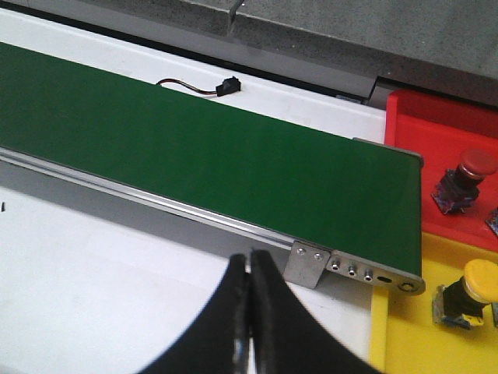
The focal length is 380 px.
**Question:** After mirroring the image horizontally, which of the two has the smaller x coordinate, the green conveyor located at (324,190) or the red button located at (478,161)? Return JSON.
**Answer:** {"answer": "the red button"}

**Question:** Which side of the red button located at (478,161) do I put my fingers on to slide it closer to the gripper, left or right, in the camera view? Return JSON.
**Answer:** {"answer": "right"}

**Question:** If the right side of the image is trimmed away right up to the gripper, is the green conveyor located at (324,190) removed? Return JSON.
**Answer:** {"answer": "yes"}

